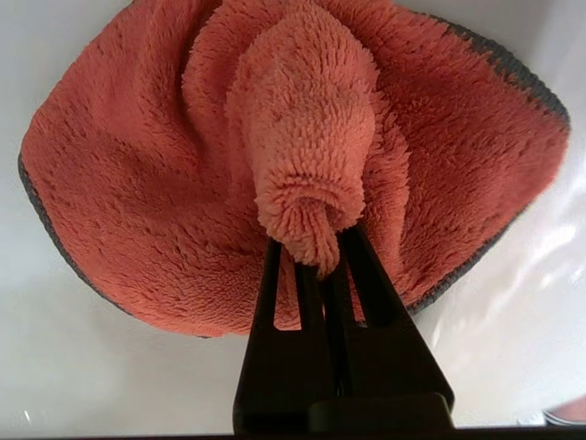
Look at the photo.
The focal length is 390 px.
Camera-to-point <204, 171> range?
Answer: 13.7 cm
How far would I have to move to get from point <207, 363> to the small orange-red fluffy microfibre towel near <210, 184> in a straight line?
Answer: 11.3 cm
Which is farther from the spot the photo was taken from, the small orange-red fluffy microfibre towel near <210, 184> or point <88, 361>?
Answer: point <88, 361>
